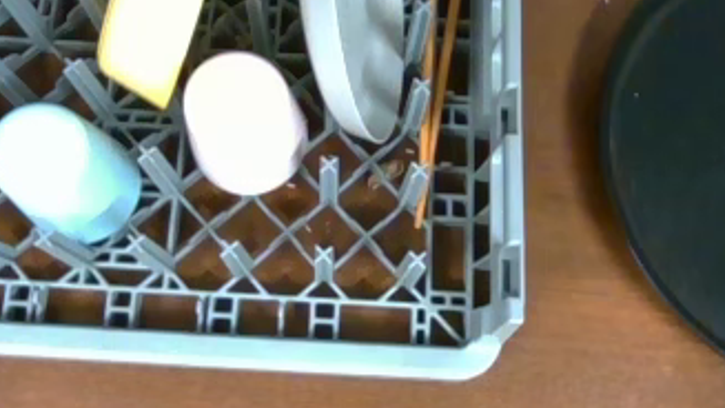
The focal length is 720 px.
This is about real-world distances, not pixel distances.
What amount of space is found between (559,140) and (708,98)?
120 millimetres

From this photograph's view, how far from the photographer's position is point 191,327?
47.1 centimetres

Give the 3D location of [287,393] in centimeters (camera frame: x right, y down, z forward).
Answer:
(-5.0, 12.5, 47.7)

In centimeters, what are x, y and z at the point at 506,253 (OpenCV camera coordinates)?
(8.1, 2.8, 40.6)

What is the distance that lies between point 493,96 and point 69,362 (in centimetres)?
32.9

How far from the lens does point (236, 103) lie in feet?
1.288

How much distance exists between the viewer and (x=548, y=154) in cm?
52.6

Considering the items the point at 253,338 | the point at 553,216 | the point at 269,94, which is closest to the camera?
the point at 269,94

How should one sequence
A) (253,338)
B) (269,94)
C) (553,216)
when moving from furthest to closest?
(553,216)
(253,338)
(269,94)

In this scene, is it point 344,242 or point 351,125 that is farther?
point 344,242

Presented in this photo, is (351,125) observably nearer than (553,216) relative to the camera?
Yes

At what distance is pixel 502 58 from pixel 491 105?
35 millimetres

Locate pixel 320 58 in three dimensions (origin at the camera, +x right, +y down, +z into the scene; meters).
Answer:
(-0.022, -0.075, 0.370)

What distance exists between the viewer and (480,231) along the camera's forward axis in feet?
1.620

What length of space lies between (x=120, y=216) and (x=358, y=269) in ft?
0.520

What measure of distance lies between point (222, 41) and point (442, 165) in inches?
7.35

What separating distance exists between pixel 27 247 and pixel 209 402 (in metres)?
0.159

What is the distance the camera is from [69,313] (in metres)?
0.473

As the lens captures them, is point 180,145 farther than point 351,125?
Yes

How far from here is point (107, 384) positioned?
47.4 cm

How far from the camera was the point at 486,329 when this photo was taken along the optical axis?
1.397ft

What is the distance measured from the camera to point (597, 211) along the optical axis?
0.517 m

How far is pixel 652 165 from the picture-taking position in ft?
1.720
